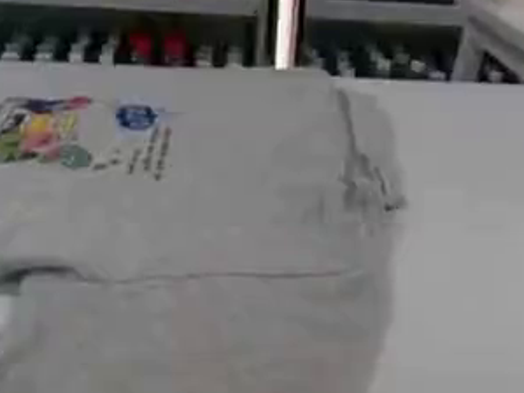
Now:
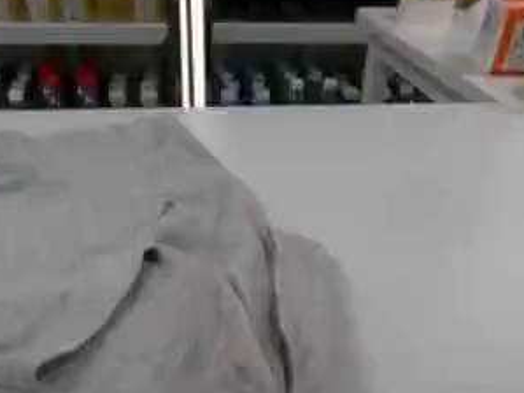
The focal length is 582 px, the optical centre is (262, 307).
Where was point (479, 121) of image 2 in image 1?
out of view
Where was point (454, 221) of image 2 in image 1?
out of view
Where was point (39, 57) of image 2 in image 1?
[130, 25]
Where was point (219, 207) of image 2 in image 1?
[343, 170]
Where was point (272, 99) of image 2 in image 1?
[356, 78]
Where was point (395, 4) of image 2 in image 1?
out of view
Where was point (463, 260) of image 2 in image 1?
out of view
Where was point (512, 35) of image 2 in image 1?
out of view
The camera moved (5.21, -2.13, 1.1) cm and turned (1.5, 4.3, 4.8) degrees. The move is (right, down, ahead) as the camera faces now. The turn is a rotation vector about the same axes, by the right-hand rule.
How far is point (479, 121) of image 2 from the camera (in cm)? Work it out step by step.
Match in image 1: out of view, so can't triangulate
Depth ≈ 62.1 cm
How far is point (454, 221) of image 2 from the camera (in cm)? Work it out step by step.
Match in image 1: out of view, so can't triangulate
Depth ≈ 43.8 cm
